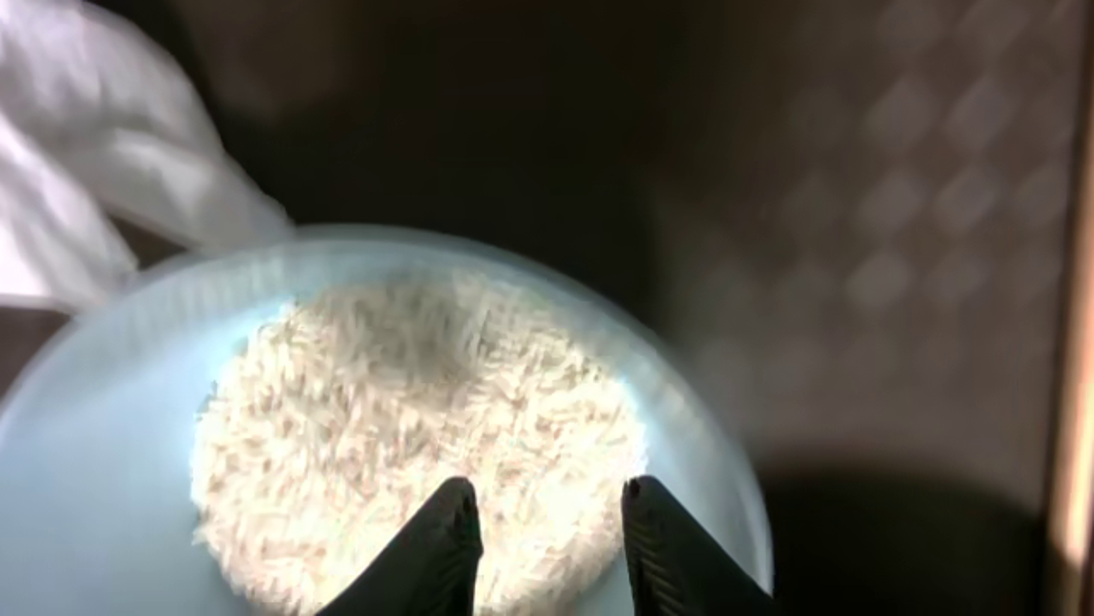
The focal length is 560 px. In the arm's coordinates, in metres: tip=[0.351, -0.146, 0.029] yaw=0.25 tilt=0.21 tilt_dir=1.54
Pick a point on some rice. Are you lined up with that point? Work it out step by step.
Rice: at (411, 411)
Going straight down, the gripper lands at: (538, 431)
Offset right in the image ~ -0.027 m
Offset up in the image ~ 0.006 m
Image right, in the arm's axes = (cos(yaw), sin(yaw)) = (cos(0.25), sin(0.25)) = (0.969, 0.247)
Image up, in the arm's axes = (-sin(yaw), cos(yaw)) = (-0.247, 0.969)
Move = offset right * image right + offset up * image up = -0.027 * (0.969, 0.247) + 0.006 * (-0.247, 0.969) = (-0.028, -0.001) m
Target = tip + move = (0.351, -0.146) + (-0.028, -0.001) = (0.323, -0.147) m
Length of the move = sqrt((-0.028)**2 + (-0.001)**2) = 0.028 m
Lined up (within 0.02 m)? 0.028 >= 0.02, so no
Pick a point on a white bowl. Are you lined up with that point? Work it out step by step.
White bowl: at (103, 358)
Going straight down, the gripper lands at: (538, 431)
Offset right in the image ~ -0.079 m
Offset up in the image ~ 0.023 m
Image right, in the arm's axes = (cos(yaw), sin(yaw)) = (cos(0.25), sin(0.25)) = (0.969, 0.247)
Image up, in the arm's axes = (-sin(yaw), cos(yaw)) = (-0.247, 0.969)
Move = offset right * image right + offset up * image up = -0.079 * (0.969, 0.247) + 0.023 * (-0.247, 0.969) = (-0.082, 0.003) m
Target = tip + move = (0.351, -0.146) + (-0.082, 0.003) = (0.269, -0.143) m
Length of the move = sqrt((-0.082)**2 + 0.003**2) = 0.082 m
Lined up (within 0.02 m)? 0.082 >= 0.02, so no
